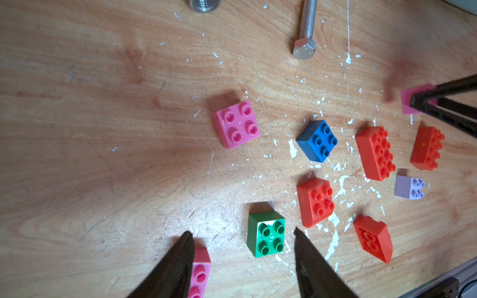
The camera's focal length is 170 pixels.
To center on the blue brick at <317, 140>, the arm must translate right.
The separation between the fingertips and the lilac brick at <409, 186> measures 31 centimetres.
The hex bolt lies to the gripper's right.
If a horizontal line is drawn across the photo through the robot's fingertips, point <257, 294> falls below it.
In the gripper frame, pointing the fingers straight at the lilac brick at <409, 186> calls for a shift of 26 centimetres to the right and 8 centimetres down.
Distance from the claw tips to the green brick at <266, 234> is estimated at 7 centimetres.
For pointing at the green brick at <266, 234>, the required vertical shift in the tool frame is down.
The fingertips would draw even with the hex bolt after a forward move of 14 centimetres.
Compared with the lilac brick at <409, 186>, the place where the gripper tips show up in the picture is lower.
